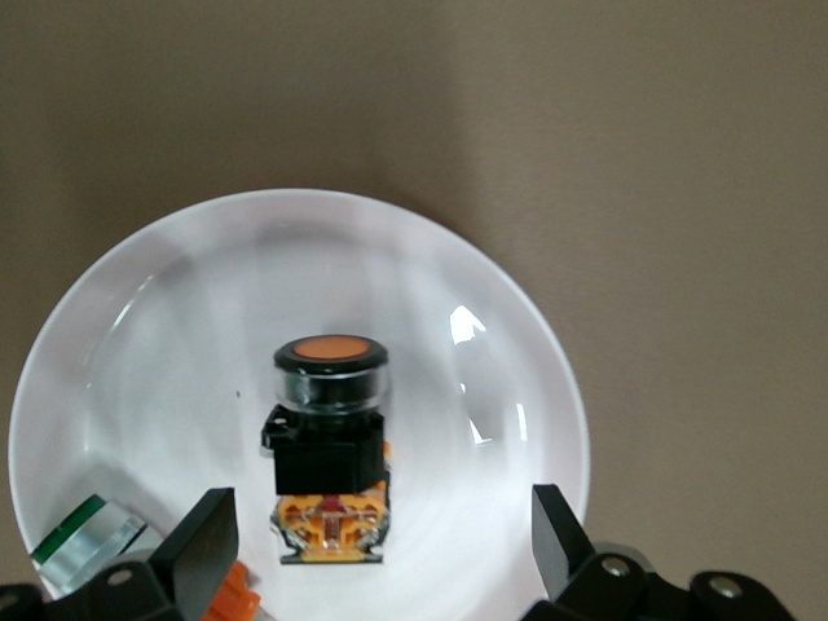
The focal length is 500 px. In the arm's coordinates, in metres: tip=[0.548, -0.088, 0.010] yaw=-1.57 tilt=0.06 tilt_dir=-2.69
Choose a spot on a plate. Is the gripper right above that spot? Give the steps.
Plate: at (145, 397)
Going straight down, the gripper lands at: (383, 494)
Error right in the image ≈ -0.082 m
Error up in the image ≈ 0.030 m
Image right, in the arm's axes = (cos(yaw), sin(yaw)) = (cos(-1.57), sin(-1.57)) = (0.001, -1.000)
Image up, in the arm's axes = (-sin(yaw), cos(yaw)) = (1.000, 0.001)
Move = error right × image right + error up × image up = -0.082 × (0.001, -1.000) + 0.030 × (1.000, 0.001) = (0.030, 0.082) m
New position = tip + move = (0.548, -0.088) + (0.030, 0.082) = (0.578, -0.006) m
Length of the move = √(0.030² + 0.082²) = 0.087 m
Lined up (within 0.02 m)? 0.087 ≥ 0.02, so no
